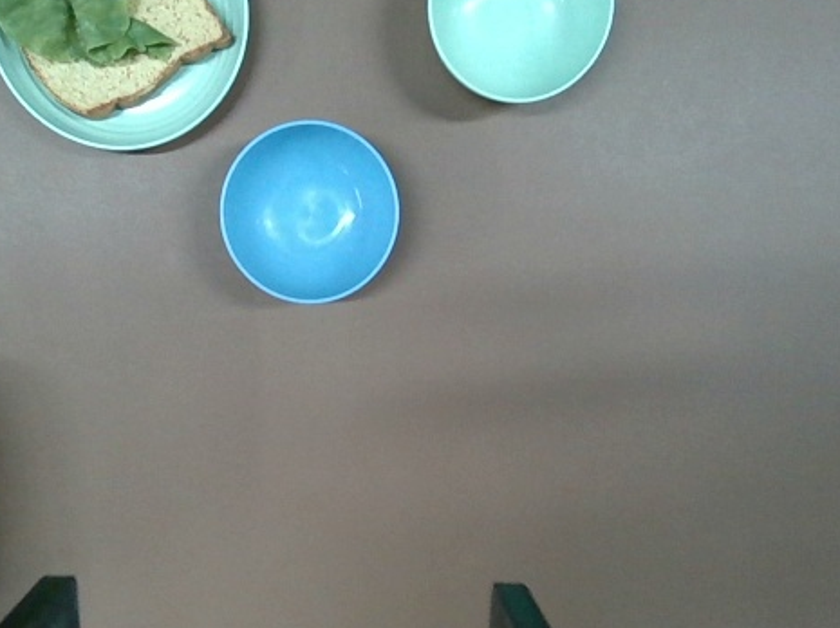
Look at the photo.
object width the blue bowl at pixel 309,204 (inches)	5.3
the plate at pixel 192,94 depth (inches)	21.8
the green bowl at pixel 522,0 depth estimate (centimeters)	54.3
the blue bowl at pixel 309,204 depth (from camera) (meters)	0.572
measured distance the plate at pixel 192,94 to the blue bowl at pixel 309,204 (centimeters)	12.6
